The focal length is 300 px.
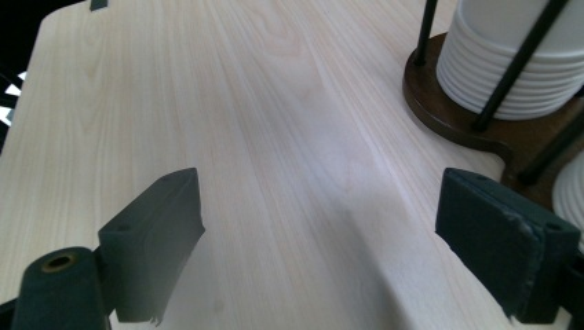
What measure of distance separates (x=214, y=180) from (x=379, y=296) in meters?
0.118

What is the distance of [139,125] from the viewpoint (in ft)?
0.757

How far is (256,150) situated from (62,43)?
272 millimetres

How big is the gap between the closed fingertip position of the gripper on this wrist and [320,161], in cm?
7.9

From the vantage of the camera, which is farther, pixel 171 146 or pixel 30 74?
pixel 30 74

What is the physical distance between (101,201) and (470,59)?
24.1cm

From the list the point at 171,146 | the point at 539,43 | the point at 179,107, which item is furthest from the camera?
the point at 179,107

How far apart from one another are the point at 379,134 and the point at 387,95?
0.035 metres

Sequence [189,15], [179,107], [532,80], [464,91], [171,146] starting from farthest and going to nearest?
[189,15] → [179,107] → [171,146] → [464,91] → [532,80]

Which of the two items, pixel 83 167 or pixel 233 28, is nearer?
pixel 83 167

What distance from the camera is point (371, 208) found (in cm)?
16.9

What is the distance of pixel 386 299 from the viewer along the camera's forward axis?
14.3cm

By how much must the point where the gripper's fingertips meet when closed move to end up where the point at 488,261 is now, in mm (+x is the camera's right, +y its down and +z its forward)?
(35, 13, -46)

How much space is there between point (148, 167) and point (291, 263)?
12.2 centimetres

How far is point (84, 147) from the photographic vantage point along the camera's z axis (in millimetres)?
226

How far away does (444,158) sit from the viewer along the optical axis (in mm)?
179

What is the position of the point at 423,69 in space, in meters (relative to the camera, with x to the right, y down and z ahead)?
(0.092, -0.067, 0.207)

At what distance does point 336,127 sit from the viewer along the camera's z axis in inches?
8.02

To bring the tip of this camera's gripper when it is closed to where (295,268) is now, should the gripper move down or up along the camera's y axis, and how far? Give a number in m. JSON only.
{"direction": "down", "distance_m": 0.046}

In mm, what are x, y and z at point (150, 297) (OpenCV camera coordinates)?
(-29, 27, 61)

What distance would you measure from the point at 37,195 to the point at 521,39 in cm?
30.2

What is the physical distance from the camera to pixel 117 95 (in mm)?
255

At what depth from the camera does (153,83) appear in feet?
0.842

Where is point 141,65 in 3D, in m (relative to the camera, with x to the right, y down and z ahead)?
(-0.138, -0.093, 0.274)

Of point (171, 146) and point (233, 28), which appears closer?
point (171, 146)

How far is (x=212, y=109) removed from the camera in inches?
9.02

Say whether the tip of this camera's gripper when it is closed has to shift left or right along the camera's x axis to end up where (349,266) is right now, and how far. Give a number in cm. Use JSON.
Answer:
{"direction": "right", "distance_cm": 2.1}
